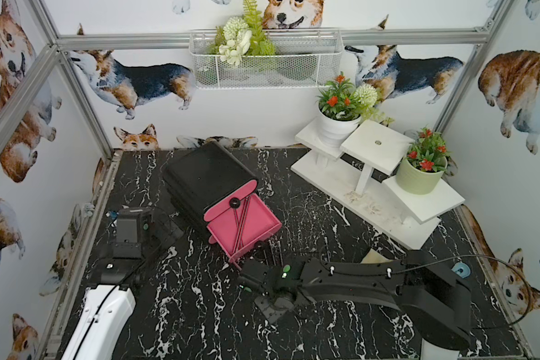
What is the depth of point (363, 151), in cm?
92.6
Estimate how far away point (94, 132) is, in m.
1.158
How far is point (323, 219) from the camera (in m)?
1.052
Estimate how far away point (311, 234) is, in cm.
102.0
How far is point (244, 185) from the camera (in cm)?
91.6
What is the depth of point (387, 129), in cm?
96.7
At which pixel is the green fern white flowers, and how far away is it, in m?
(236, 38), 0.810 m
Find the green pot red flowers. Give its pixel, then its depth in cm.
(421, 170), 83.5 cm
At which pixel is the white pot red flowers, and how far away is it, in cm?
(341, 106), 92.1 cm
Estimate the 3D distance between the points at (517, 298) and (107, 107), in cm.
132.1
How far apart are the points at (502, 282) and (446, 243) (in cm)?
17.1
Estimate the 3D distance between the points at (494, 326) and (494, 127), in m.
0.527
